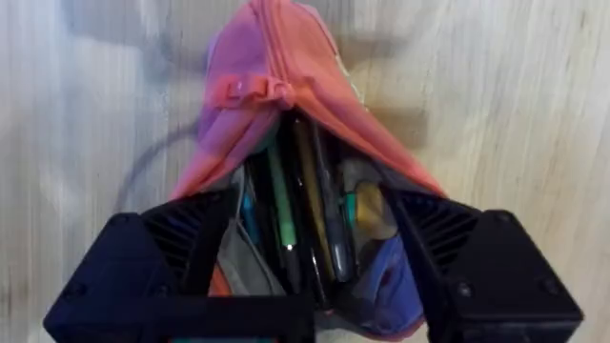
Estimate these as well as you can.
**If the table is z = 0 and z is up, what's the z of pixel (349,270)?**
Around 4.7 cm.

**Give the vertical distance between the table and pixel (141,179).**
Around 0.0 cm.

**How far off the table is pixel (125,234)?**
Around 14.5 cm.

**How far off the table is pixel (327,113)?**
Around 9.2 cm.

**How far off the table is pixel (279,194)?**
Around 3.8 cm.

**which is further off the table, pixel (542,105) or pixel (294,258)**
Pixel (294,258).

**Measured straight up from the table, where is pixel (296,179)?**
Around 3.4 cm.

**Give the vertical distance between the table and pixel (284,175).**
Around 3.7 cm.

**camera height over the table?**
Around 25.1 cm.

